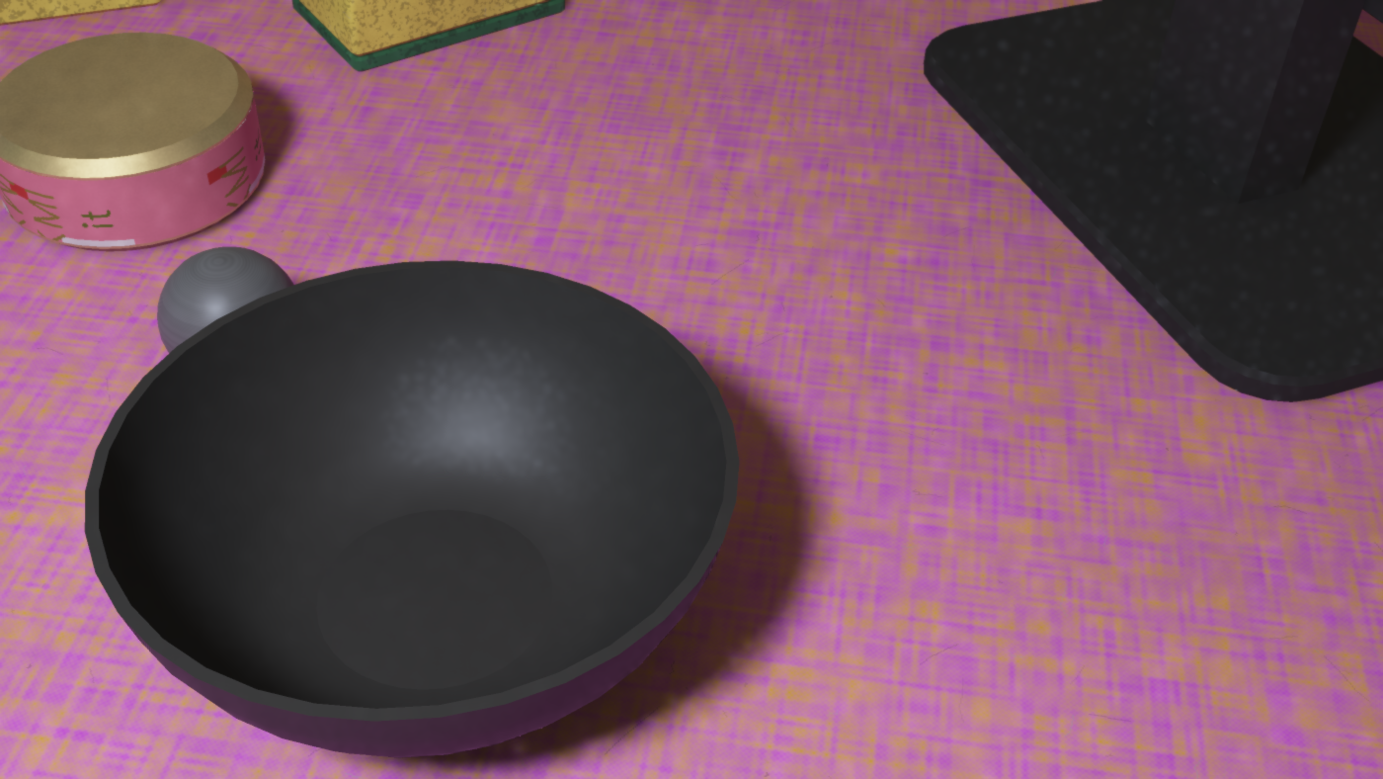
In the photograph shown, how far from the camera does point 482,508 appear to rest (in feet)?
1.37

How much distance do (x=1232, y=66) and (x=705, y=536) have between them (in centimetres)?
26.6

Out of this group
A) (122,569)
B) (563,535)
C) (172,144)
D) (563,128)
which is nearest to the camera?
(122,569)

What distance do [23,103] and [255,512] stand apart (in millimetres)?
187

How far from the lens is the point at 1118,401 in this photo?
463mm

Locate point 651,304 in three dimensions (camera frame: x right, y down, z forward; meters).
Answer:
(-0.012, -0.026, 0.490)

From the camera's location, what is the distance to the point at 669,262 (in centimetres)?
50.6

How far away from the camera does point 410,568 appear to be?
1.315 feet

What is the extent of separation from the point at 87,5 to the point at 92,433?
241mm

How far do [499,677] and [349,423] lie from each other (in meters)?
0.09

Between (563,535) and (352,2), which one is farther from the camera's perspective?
(352,2)

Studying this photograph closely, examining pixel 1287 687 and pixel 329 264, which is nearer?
pixel 1287 687

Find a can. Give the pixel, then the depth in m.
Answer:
(127,141), 0.485 m

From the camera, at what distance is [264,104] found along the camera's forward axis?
1.862 feet

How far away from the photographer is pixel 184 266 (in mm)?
437

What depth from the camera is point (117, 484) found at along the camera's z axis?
36.1cm

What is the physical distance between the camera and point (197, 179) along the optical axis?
493 millimetres

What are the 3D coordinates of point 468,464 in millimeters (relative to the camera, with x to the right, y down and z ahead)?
(-60, 20, 424)
